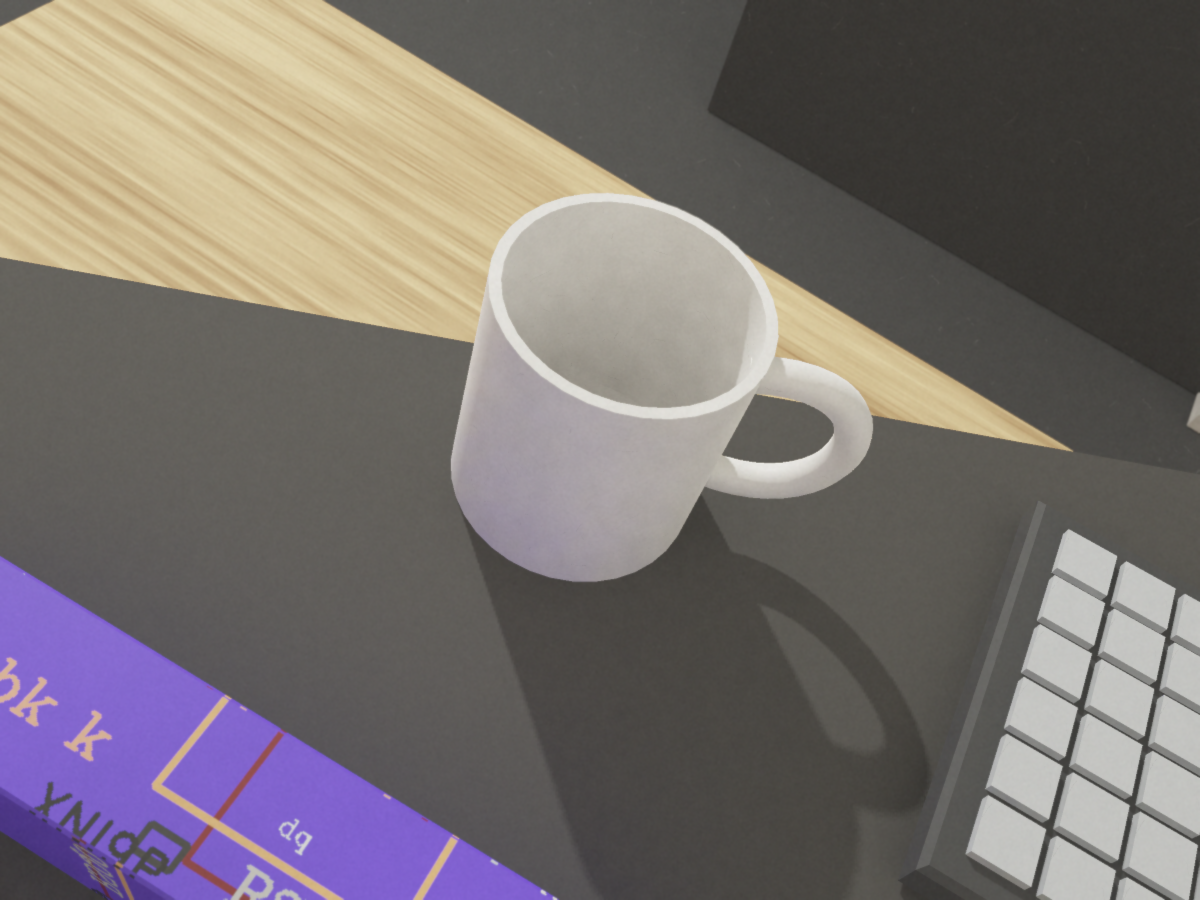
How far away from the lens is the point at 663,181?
59.93 inches

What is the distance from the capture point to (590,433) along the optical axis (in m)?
0.254

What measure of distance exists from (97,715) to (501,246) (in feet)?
0.441

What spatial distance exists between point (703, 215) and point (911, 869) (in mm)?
1298

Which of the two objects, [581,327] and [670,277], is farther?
[581,327]

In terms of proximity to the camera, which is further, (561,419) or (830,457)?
(830,457)

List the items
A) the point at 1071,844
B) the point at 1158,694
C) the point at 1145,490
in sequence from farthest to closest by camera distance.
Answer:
the point at 1145,490 > the point at 1158,694 > the point at 1071,844

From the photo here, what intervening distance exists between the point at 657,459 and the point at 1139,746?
0.511 feet

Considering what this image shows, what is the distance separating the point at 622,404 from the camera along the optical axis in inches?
9.77

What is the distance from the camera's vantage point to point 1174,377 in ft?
4.959

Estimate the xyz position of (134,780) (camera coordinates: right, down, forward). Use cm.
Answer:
(-8.8, 6.2, 21.1)

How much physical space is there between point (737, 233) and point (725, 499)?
120.7cm

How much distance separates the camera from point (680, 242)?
0.293 metres

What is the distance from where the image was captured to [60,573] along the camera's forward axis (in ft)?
0.911

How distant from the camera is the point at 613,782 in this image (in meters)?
0.279

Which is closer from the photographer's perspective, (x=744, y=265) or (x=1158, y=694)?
(x=744, y=265)

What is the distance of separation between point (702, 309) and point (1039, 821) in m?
0.157

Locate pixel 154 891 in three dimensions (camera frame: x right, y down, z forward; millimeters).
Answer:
(-80, 80, 202)

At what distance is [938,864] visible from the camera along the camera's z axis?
0.887 feet

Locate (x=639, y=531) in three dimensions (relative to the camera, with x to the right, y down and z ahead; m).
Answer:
(0.010, 0.021, 0.292)

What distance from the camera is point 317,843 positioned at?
21.2 cm

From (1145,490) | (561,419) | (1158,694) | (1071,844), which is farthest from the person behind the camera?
(1145,490)

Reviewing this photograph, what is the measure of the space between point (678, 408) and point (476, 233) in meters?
0.153
